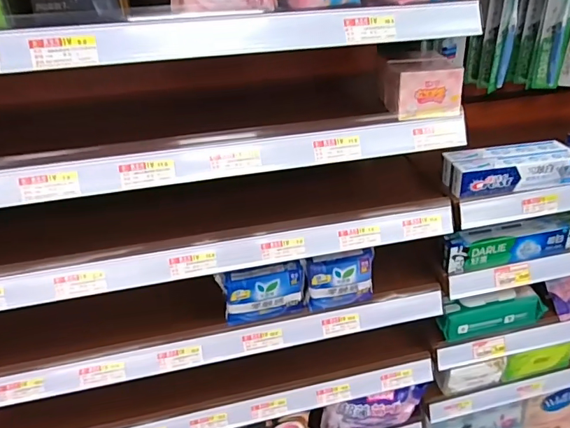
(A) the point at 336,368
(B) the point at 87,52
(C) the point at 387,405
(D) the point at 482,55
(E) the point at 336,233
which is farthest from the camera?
(A) the point at 336,368

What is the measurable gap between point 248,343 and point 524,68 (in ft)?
2.21

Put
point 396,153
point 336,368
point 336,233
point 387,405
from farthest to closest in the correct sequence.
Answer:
1. point 336,368
2. point 387,405
3. point 336,233
4. point 396,153

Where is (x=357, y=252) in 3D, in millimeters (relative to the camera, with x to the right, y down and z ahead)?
(121, 62, 759)

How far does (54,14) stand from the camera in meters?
0.49

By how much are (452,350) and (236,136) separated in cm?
58.6

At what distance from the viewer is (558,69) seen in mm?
759

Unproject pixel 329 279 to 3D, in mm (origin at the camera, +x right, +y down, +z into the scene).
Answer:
(72, 104, 743)

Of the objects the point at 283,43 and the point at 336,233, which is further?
the point at 336,233

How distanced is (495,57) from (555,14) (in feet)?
0.36

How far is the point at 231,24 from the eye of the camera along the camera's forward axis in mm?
530

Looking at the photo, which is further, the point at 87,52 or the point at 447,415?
the point at 447,415

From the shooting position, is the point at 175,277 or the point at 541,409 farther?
the point at 541,409

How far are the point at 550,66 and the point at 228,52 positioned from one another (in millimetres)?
564

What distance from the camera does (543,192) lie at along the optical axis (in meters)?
0.73

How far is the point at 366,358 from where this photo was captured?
1.10 metres

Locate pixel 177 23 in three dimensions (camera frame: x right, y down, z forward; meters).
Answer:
(-0.119, -0.213, 0.518)

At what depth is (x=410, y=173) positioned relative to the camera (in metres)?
0.86

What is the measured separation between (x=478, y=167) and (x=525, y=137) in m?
0.39

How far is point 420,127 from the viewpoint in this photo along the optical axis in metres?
0.63

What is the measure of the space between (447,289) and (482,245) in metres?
0.10

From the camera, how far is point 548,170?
72.8cm

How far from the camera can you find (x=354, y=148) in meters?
0.61
